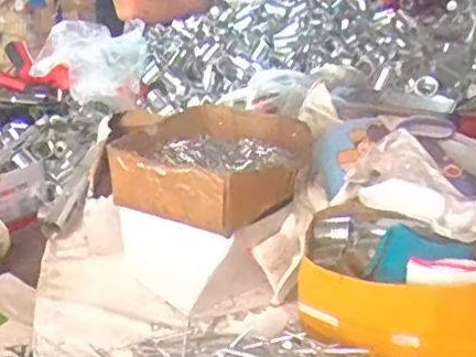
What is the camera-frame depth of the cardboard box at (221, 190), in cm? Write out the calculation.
Edge pixels: (106, 146), (298, 179)
Physical span across the view ≈ 19.7 cm
Span in the image = √((298 − 106)² + (179 − 146)²) = 195 px
Focal length ≈ 640 px
Depth = focal length × physical span ÷ span in the image = 640 × 19.7 ÷ 195 = 64.7 cm
